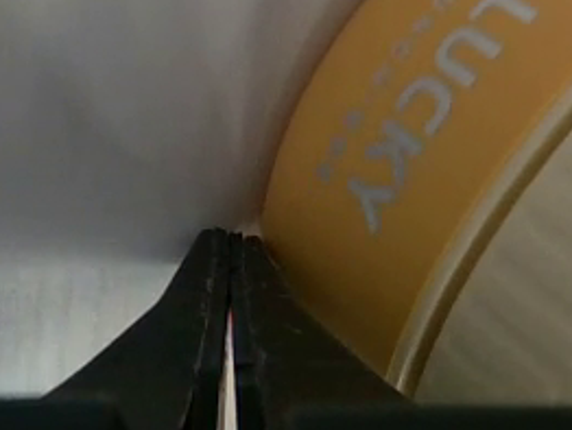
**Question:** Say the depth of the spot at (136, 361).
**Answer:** 8.9 cm

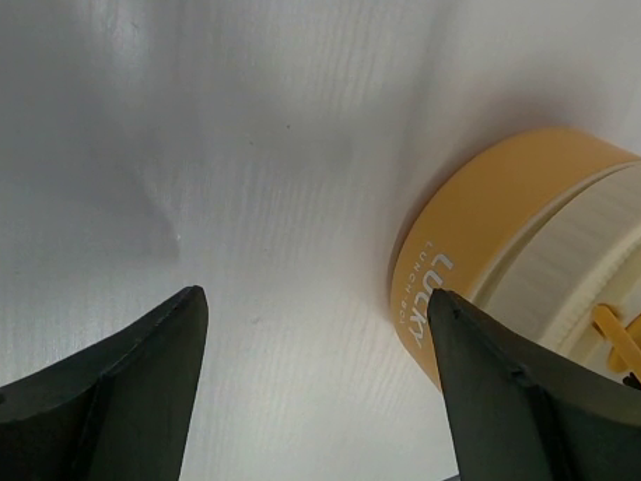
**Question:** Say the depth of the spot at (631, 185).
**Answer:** 16.1 cm

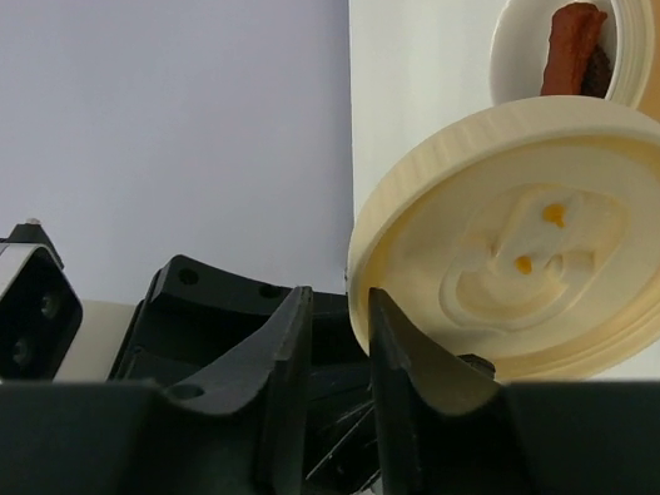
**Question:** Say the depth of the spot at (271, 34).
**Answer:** 73.3 cm

